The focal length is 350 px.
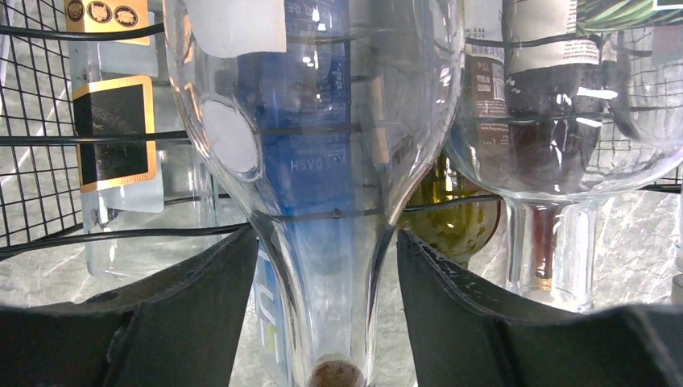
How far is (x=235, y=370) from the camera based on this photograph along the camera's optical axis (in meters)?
0.281

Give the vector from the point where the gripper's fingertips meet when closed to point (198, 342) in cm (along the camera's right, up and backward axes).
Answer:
(-3.1, -2.1, 6.0)

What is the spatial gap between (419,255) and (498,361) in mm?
55

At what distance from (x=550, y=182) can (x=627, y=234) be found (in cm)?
31.4

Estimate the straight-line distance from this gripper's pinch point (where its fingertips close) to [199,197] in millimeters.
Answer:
139

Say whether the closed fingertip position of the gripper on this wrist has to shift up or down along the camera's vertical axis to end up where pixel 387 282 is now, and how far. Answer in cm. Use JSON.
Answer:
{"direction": "down", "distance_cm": 5.7}

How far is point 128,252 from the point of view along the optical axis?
243 millimetres

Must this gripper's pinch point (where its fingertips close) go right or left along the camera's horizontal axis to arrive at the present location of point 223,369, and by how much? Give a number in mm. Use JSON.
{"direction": "left", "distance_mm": 31}

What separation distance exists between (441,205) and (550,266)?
9.3 cm

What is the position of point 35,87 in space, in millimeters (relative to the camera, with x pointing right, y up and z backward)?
(-203, 72, -229)

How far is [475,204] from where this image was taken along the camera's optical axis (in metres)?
0.227

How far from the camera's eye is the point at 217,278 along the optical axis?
0.333ft

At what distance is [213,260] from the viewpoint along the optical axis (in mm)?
103

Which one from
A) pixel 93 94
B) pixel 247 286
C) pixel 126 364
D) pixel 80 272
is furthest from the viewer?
pixel 80 272

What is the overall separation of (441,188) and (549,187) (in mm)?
100

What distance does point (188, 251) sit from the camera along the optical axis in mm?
260

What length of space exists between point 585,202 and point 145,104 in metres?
0.198

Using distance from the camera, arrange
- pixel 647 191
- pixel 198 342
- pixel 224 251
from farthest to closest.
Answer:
1. pixel 647 191
2. pixel 224 251
3. pixel 198 342

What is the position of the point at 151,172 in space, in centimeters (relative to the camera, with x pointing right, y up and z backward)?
(-9.5, 1.1, -17.4)

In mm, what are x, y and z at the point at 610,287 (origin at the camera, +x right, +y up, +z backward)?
(275, -94, -351)

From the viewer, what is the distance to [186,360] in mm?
83

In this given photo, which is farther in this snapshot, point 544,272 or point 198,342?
point 544,272

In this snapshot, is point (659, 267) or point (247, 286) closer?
point (247, 286)

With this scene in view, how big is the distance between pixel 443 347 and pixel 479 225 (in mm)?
165

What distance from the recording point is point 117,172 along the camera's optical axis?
0.546 feet

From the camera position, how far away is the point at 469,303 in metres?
0.072

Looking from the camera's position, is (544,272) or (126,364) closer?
(126,364)
